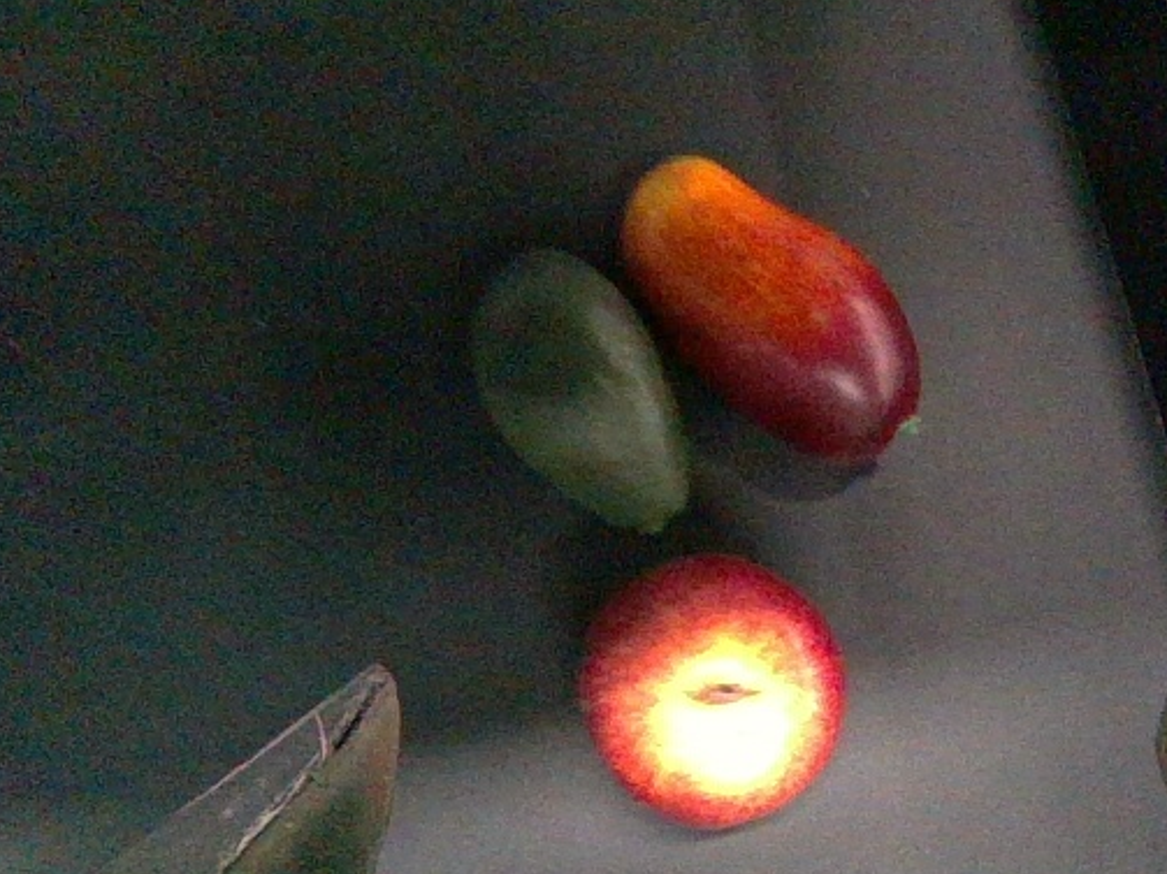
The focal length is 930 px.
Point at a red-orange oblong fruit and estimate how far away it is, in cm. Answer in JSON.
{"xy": [771, 307], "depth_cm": 30.0}
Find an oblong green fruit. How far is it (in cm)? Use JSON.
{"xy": [578, 388], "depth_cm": 29.4}
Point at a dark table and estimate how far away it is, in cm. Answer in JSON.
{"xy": [240, 281], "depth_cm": 33.6}
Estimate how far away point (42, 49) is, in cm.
35.7
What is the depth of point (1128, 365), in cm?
34.8
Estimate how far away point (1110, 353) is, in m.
0.349
